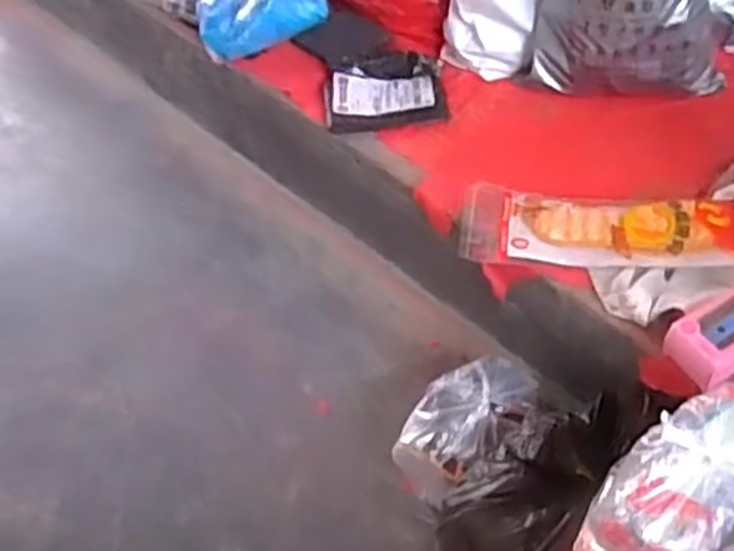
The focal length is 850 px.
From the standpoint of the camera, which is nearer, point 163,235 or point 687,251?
point 687,251

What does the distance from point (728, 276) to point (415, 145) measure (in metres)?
0.417

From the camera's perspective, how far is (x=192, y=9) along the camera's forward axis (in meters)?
1.276

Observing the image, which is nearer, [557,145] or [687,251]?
[687,251]

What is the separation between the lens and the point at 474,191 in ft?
3.311

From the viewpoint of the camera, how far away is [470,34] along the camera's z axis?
113.4 centimetres

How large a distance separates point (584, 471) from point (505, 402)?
15.3cm

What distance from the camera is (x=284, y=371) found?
1085mm

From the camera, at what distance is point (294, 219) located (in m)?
1.304

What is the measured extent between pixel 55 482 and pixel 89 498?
4.8 cm

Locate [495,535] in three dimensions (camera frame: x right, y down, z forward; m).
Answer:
(0.123, 0.248, 0.786)

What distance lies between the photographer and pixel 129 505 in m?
0.997

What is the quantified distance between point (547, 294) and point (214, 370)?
1.389ft

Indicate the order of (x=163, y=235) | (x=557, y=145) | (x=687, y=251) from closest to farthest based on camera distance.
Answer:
(x=687, y=251) < (x=557, y=145) < (x=163, y=235)

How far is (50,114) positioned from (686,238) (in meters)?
1.037

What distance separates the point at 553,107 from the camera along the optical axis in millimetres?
1130

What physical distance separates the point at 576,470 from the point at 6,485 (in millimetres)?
648

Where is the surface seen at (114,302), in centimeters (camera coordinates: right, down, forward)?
(-31.7, 3.9, 117.1)

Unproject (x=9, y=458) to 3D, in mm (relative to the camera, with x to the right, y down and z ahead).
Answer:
(-404, 215, 1050)

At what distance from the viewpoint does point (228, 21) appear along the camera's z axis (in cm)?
120.1

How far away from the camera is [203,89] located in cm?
134.5

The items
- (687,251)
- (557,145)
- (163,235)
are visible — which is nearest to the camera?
(687,251)
